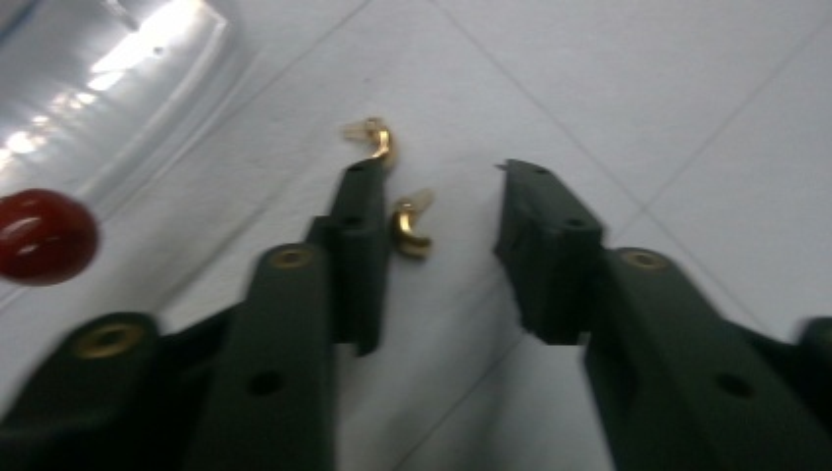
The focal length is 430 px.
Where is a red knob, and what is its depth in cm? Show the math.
Pixel: (46, 236)
Edge pixels: (50, 191), (50, 283)
Span in the image = 283 - 191 = 92 px
Real span ≈ 1.6 cm
Distance = focal length * real span / span in the image = 430 * 1.6 / 92 = 7.5 cm
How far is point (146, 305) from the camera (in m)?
0.10
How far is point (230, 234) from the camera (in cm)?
10.7
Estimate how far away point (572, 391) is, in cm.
10.6
